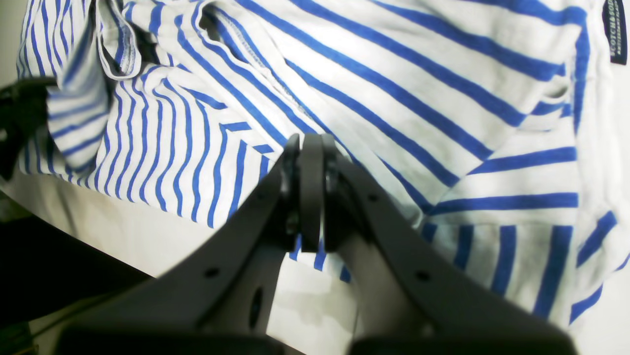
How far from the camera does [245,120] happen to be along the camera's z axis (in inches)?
7.02

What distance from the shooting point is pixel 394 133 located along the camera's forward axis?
142 mm

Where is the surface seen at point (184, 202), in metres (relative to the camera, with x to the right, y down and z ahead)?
(-0.108, 0.020, 0.221)

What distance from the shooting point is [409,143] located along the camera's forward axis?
139 millimetres

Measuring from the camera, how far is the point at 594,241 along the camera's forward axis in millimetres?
114

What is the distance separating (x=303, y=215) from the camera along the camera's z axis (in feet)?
0.298

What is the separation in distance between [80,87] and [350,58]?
252 mm

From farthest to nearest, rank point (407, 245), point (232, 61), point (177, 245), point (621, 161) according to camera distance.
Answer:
point (177, 245) → point (232, 61) → point (621, 161) → point (407, 245)

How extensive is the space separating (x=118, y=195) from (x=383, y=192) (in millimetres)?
274

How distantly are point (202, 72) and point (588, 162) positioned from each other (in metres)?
0.211

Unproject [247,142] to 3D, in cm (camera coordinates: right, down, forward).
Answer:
(-4.7, -2.5, 18.8)

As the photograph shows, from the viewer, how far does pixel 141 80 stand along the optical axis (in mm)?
221

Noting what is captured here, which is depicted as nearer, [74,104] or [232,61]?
[232,61]

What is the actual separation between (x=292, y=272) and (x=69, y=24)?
1.021 ft

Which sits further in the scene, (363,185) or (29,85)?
(29,85)

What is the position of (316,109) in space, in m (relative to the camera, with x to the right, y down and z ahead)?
(0.000, -0.040, 0.158)

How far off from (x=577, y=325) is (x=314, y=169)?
148mm

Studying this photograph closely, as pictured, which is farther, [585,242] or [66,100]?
[66,100]

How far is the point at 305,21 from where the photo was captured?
0.152 metres

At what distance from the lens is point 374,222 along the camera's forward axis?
73mm

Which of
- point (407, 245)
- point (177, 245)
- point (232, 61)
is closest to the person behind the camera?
point (407, 245)

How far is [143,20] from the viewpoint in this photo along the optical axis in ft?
0.614
